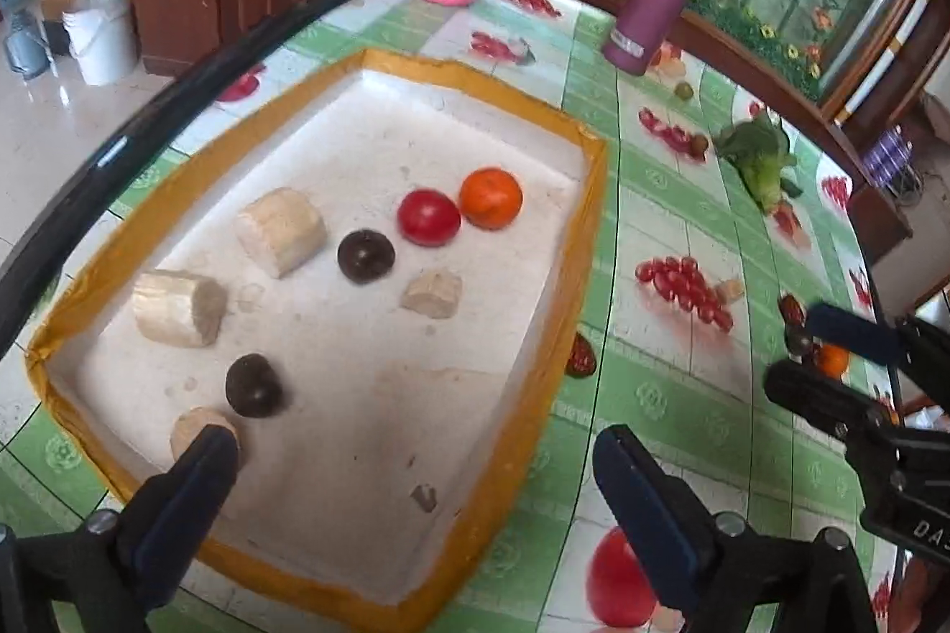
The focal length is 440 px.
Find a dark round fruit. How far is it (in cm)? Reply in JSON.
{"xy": [366, 256], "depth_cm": 20.5}
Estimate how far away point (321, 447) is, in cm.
17.4
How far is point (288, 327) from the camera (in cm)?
19.9
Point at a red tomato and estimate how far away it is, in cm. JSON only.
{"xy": [618, 590], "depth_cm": 16.2}
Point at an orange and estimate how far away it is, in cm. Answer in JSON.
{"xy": [490, 195], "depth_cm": 22.8}
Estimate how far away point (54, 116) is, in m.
1.197
